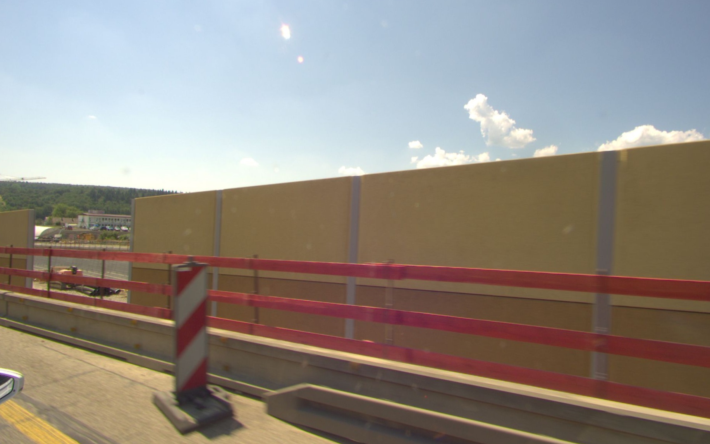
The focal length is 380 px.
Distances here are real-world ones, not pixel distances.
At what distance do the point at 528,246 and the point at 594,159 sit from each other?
5.79ft

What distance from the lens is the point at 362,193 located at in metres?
8.91

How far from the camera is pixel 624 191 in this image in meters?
6.15

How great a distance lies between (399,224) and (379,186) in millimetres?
989

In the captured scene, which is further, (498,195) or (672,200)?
(498,195)

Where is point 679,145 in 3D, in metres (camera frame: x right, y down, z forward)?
(5.00, -1.13, 5.79)

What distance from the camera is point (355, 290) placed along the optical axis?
8900 millimetres

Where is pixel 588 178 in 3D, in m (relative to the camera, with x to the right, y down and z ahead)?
(3.97, -0.71, 6.43)

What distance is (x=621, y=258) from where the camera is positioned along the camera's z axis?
6132mm

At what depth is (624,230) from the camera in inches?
241

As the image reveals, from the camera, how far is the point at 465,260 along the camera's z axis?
7493 millimetres

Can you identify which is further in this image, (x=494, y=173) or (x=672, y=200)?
(x=494, y=173)

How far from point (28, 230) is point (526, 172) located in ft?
79.2

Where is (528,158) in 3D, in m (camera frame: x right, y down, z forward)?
(3.14, -1.11, 6.86)

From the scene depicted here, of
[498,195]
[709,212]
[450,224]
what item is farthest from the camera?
[450,224]

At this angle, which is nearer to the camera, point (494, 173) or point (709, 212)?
point (709, 212)

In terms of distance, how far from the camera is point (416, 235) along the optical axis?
26.6ft

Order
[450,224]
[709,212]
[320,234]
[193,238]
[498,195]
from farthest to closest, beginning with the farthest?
[193,238]
[320,234]
[450,224]
[498,195]
[709,212]

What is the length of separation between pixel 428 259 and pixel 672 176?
4.22 metres

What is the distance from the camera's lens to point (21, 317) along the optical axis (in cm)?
612

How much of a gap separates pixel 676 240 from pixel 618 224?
0.78m

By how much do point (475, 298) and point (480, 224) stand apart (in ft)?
4.50

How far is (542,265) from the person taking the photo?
6.74m
